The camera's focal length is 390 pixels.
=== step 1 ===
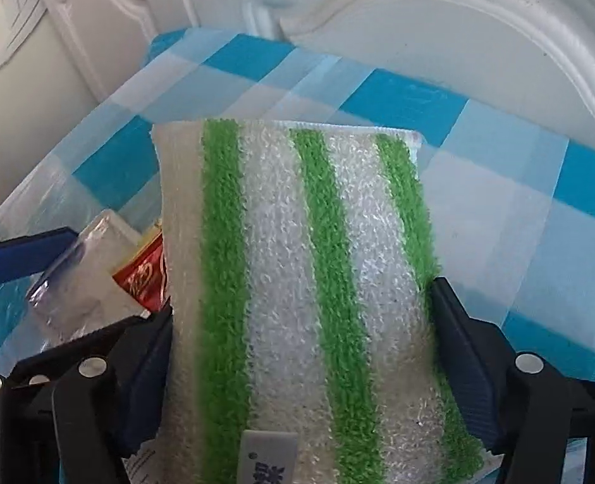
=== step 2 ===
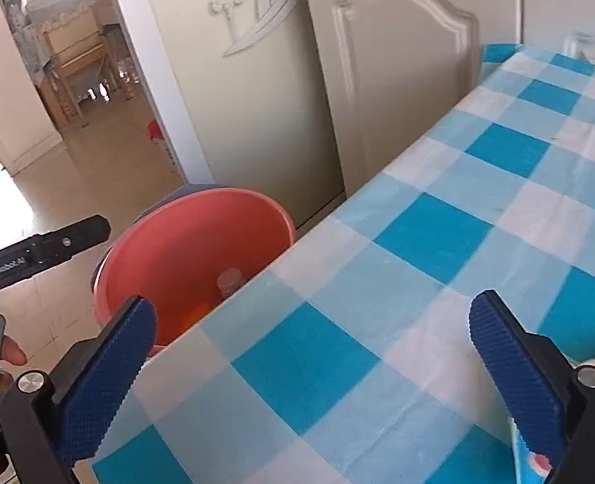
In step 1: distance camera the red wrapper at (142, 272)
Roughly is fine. The camera is 14 centimeters from the red wrapper at (142, 272).
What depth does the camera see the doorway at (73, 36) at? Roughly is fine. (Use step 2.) It's about 185 centimeters away.
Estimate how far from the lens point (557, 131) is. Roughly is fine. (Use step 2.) Roughly 27 centimeters from the viewpoint.
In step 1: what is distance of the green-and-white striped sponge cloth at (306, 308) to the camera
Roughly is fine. I'd estimate 10 centimeters.
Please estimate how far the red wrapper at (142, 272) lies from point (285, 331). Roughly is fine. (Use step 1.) They're about 7 centimeters apart.
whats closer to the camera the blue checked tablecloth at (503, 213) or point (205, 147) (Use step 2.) The blue checked tablecloth at (503, 213) is the nearer one.
